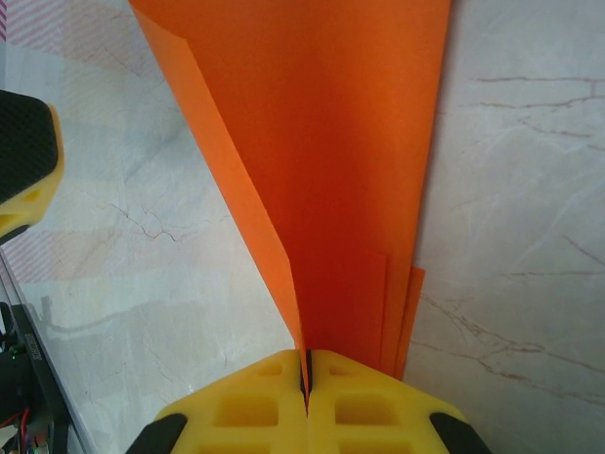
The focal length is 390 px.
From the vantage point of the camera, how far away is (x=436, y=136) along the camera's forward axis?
0.076 meters

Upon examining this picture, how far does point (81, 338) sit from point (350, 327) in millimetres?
232

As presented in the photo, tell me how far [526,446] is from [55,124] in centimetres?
11.0

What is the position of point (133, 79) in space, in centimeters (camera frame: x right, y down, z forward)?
(-8.1, -7.1, 18.3)

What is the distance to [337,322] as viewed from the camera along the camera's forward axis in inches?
3.47

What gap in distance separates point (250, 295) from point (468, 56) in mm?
86

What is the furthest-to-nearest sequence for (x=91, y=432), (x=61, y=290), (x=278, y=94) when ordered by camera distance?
(x=61, y=290)
(x=91, y=432)
(x=278, y=94)

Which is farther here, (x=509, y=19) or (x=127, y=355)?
(x=127, y=355)

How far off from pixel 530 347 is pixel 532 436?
15 mm

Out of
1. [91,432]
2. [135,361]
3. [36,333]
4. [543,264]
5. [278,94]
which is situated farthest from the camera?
[36,333]

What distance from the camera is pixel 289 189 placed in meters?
0.095

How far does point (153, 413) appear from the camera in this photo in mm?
171

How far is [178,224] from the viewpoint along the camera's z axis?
15.2 cm

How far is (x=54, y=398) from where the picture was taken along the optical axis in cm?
28.7

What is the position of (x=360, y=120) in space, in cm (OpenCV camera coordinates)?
(1.2, -2.3, 8.3)

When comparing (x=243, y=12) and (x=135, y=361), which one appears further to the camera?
(x=135, y=361)

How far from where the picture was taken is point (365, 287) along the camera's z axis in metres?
0.083

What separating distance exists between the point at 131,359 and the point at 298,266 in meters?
0.139

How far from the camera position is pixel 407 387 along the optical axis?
0.229 feet

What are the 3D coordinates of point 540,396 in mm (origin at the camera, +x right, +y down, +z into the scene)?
(40, 28, 63)

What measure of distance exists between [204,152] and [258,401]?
0.091m

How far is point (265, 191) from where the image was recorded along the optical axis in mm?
100

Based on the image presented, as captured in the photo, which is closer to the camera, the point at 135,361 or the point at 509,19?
the point at 509,19
